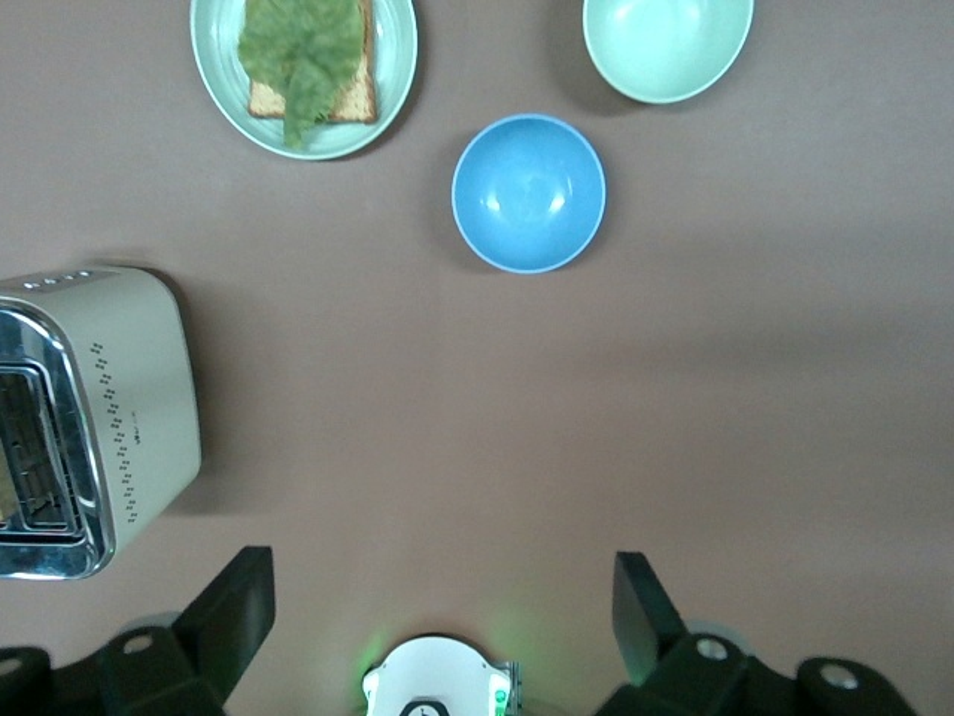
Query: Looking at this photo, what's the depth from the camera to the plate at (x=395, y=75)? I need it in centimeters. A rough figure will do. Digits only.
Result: 52
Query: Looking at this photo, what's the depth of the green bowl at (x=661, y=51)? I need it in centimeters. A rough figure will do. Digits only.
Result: 51
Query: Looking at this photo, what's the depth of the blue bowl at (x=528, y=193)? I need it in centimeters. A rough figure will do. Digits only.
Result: 55
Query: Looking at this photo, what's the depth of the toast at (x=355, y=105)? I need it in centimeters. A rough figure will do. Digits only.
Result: 51
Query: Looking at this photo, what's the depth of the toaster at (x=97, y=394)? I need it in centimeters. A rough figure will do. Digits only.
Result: 46
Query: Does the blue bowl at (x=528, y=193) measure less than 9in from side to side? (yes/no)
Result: Yes
